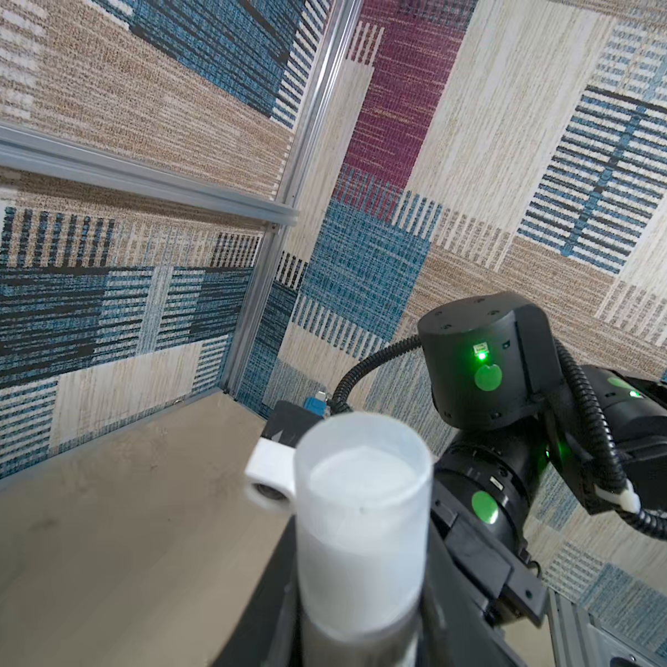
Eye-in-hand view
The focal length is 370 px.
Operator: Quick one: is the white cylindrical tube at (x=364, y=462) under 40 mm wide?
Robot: Yes
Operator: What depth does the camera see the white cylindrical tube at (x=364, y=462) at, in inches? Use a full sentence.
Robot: The distance from the camera to the white cylindrical tube at (x=364, y=462) is 2.5 in.
